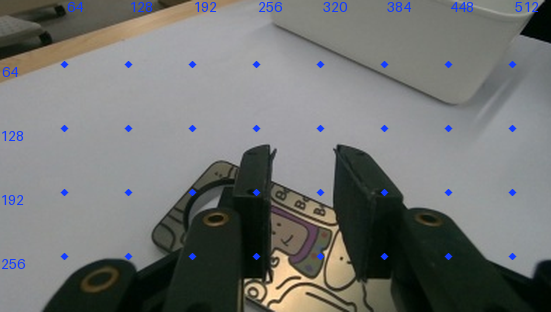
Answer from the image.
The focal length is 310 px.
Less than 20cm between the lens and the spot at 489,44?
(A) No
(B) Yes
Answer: (A) No
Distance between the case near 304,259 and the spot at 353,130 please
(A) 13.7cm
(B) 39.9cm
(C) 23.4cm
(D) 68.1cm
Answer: (A) 13.7cm
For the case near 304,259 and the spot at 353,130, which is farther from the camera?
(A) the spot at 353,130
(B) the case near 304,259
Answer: (A) the spot at 353,130
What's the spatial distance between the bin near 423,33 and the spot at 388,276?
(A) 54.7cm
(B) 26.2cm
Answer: (B) 26.2cm
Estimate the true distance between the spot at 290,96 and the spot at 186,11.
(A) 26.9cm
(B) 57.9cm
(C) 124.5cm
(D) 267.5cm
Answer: (A) 26.9cm
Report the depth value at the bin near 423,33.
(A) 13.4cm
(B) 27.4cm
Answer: (B) 27.4cm
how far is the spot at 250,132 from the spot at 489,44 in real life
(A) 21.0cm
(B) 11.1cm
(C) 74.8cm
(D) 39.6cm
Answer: (A) 21.0cm
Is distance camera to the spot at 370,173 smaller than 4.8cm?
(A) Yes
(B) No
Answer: (B) No
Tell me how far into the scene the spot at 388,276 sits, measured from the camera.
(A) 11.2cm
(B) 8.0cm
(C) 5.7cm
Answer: (B) 8.0cm
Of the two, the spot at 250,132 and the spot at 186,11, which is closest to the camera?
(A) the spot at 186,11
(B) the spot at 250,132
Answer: (B) the spot at 250,132
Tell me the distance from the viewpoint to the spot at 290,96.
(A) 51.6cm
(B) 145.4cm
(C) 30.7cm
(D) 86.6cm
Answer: (C) 30.7cm
